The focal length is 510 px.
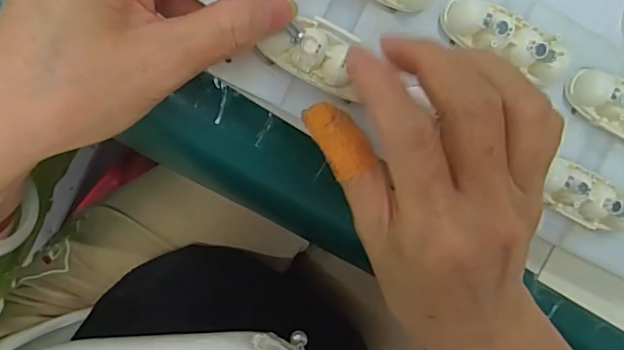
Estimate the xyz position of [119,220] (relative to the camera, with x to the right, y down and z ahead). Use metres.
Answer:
(-0.155, 0.036, 0.396)

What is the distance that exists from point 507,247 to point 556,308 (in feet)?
0.469

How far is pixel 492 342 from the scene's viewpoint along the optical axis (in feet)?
0.740

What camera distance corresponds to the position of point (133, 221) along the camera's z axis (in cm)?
39.3

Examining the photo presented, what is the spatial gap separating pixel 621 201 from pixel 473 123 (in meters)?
0.136

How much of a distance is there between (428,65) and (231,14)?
71 millimetres

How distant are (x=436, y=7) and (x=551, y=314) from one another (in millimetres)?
186

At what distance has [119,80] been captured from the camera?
0.155 m

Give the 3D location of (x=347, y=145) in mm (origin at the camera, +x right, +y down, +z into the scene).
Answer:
(13, -12, 211)

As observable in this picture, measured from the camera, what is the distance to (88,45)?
147 mm

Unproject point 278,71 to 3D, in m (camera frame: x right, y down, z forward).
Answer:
(-0.016, -0.047, 0.227)

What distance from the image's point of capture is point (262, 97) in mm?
228

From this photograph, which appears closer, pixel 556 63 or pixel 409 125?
pixel 409 125

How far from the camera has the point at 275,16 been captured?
0.186m

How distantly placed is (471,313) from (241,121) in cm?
13.1

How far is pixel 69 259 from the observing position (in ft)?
1.281

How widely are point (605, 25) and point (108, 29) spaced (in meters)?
0.254

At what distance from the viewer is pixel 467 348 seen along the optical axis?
0.740 ft

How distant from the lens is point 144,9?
0.533ft
